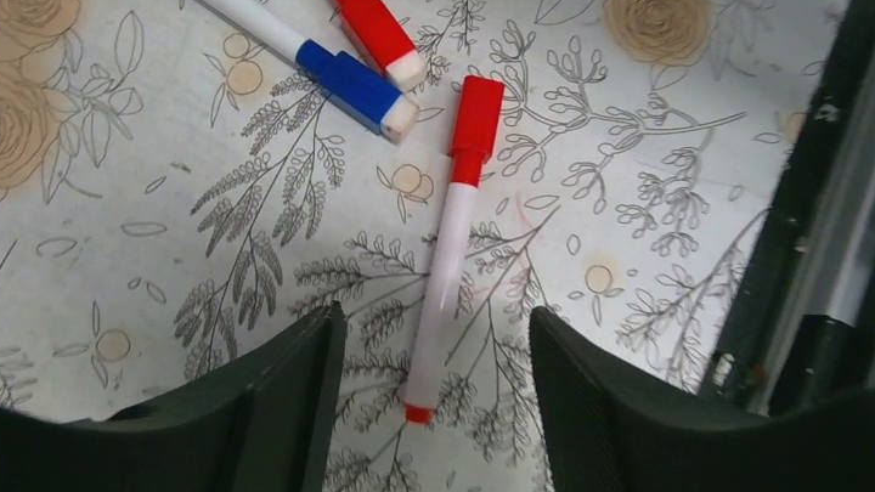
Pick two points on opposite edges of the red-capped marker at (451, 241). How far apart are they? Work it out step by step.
Real size ~ 10.5 cm
Edge pixels: (414, 422), (486, 79)
Size in pixels = sqrt((486 - 414)**2 + (422 - 79)**2) = 350 px
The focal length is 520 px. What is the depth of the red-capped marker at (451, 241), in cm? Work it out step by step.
Depth = focal length * real size / size in pixels = 520 * 10.5 / 350 = 15.6 cm
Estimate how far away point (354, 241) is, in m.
0.162
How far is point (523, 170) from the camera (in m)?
0.171
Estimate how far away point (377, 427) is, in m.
0.156
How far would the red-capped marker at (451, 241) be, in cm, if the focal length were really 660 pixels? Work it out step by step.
Depth = focal length * real size / size in pixels = 660 * 10.5 / 350 = 19.8 cm
